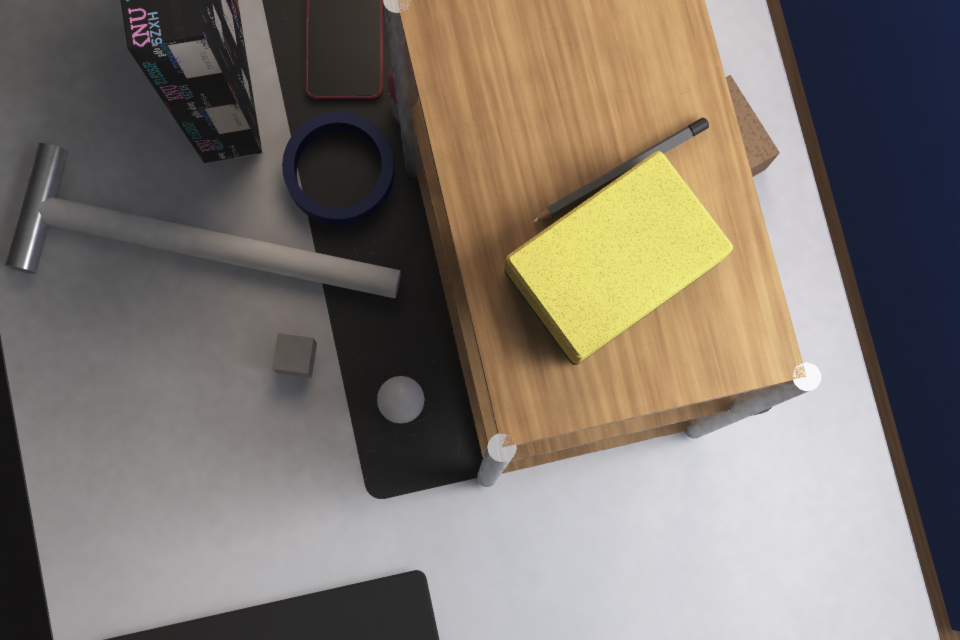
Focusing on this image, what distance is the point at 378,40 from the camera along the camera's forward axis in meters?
1.213

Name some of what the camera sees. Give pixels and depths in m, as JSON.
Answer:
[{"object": "pencil", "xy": [622, 169], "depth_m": 0.807}]

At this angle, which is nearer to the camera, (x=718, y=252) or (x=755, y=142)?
(x=718, y=252)

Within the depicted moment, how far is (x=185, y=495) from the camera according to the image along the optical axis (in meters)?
1.156

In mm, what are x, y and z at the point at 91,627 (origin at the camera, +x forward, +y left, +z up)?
(1137, 324, -256)

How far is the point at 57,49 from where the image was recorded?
121.6 centimetres

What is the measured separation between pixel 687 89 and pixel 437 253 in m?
0.400

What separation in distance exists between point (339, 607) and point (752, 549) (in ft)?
1.151

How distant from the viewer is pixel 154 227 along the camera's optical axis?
3.824ft

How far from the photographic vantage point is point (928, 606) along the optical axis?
3.780 feet

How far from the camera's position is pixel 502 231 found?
80.7 centimetres

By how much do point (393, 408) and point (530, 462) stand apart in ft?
0.410

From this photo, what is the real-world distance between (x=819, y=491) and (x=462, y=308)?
385 millimetres

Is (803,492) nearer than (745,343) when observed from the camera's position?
No

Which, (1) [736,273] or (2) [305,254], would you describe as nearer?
(1) [736,273]

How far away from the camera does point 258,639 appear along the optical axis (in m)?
1.126

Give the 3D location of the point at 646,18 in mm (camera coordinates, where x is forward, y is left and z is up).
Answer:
(829, -101, 183)

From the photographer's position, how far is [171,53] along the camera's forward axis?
37.13 inches
